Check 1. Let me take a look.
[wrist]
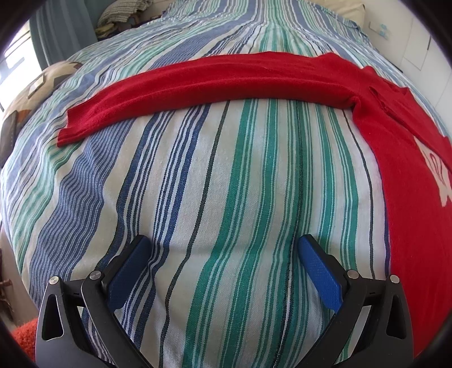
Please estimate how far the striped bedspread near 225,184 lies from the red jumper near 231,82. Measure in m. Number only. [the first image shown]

0.094

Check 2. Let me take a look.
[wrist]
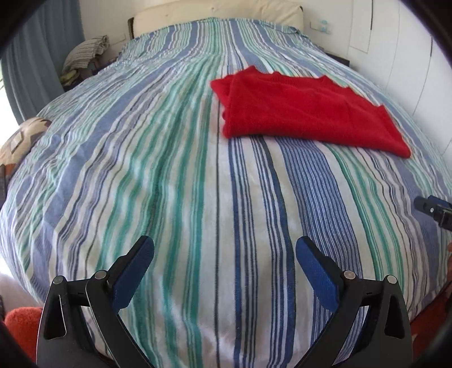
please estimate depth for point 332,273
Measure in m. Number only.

0.063

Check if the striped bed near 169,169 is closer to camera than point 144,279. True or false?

False.

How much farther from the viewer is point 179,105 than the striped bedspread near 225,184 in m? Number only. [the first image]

0.033

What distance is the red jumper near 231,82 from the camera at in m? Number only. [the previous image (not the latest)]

0.129

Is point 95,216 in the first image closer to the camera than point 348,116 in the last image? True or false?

True.

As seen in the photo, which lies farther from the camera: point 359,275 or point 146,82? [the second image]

point 146,82

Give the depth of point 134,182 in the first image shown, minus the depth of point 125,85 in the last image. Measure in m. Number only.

-0.304

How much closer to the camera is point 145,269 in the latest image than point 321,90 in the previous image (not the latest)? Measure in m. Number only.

0.042

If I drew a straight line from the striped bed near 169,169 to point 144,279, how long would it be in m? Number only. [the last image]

0.112

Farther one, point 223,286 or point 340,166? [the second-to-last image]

point 340,166

